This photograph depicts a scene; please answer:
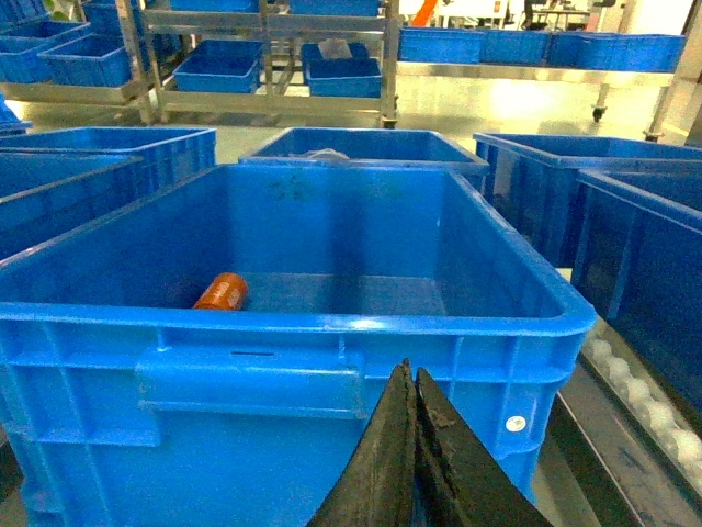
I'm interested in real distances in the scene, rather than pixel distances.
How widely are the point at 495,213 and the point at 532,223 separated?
14.70 inches

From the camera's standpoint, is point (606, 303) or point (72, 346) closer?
point (72, 346)

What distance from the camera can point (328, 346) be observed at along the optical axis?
203mm

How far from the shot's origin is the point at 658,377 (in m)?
0.478

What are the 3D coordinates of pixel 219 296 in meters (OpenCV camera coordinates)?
(-0.153, 0.025, 0.485)

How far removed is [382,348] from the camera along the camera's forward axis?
205 mm

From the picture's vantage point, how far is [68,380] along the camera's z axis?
0.214 metres

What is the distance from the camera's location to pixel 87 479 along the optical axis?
0.815 feet

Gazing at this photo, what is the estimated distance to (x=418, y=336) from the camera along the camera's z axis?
20.0cm

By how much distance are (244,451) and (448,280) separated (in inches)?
14.05

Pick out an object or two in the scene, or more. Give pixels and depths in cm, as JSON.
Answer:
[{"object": "orange cap", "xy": [223, 290], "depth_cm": 49.6}, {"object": "container", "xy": [328, 324], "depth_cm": 19.2}]

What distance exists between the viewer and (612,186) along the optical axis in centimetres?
51.8

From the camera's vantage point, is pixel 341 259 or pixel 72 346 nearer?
pixel 72 346

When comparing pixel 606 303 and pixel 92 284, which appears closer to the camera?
pixel 92 284

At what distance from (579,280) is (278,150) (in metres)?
0.559

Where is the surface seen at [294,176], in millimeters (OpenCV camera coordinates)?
(-85, -129, 583)

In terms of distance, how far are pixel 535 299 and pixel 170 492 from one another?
23.8 cm

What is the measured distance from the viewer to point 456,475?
6.7 centimetres
